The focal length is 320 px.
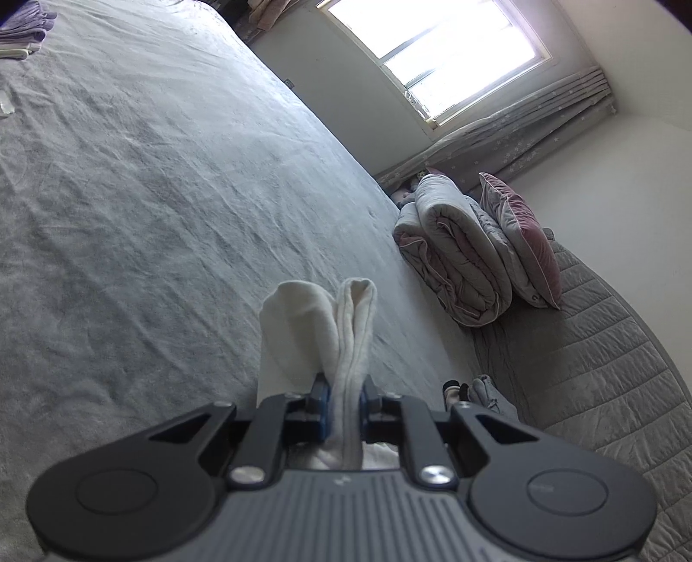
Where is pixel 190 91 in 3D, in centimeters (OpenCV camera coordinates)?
(-29.2, -41.4, 47.8)

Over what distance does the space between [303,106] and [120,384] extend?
4.594 ft

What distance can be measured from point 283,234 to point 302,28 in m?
2.371

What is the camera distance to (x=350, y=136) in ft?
7.402

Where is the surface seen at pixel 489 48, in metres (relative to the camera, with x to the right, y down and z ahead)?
(1.215, -2.092, 1.805)

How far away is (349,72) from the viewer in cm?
197.9

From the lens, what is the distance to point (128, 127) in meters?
0.300

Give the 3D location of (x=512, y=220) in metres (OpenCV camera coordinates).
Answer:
(0.630, -0.308, 1.044)

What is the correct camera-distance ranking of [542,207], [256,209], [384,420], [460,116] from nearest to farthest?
[384,420] → [256,209] → [542,207] → [460,116]

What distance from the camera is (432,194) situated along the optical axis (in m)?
1.113

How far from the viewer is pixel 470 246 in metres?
1.045

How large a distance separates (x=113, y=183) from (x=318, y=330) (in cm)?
27.0

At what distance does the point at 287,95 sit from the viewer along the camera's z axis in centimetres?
111.9

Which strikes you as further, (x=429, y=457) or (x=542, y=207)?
(x=542, y=207)

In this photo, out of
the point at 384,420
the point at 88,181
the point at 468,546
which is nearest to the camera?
the point at 468,546

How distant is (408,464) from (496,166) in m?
2.698

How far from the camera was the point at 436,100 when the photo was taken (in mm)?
2168

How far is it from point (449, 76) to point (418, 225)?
75.79 inches

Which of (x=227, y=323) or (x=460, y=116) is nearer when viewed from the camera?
(x=227, y=323)

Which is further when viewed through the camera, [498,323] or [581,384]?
[498,323]

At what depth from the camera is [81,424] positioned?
5.55 inches

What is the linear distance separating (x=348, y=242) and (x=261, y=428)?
63.8 centimetres

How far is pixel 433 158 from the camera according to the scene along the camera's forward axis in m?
2.139
